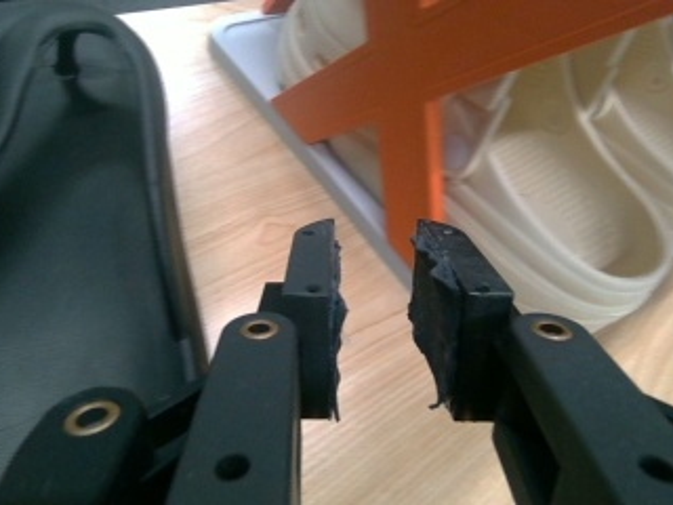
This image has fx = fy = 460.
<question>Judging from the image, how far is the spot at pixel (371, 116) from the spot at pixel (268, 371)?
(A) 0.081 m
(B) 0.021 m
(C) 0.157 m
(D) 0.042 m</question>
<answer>(C)</answer>
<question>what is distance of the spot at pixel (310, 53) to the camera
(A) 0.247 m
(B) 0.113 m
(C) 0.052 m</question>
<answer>(A)</answer>
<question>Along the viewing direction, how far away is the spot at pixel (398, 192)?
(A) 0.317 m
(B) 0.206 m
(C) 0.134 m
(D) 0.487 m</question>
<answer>(B)</answer>
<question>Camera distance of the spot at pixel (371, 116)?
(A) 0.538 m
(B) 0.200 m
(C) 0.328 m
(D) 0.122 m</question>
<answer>(B)</answer>
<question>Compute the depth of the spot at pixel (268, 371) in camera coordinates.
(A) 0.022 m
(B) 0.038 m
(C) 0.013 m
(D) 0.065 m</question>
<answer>(D)</answer>
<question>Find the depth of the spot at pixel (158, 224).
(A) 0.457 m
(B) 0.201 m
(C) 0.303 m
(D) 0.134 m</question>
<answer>(B)</answer>
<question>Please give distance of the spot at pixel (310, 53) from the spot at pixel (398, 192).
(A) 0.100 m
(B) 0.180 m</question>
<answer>(A)</answer>
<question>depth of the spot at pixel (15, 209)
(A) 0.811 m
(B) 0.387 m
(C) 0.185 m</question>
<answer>(C)</answer>
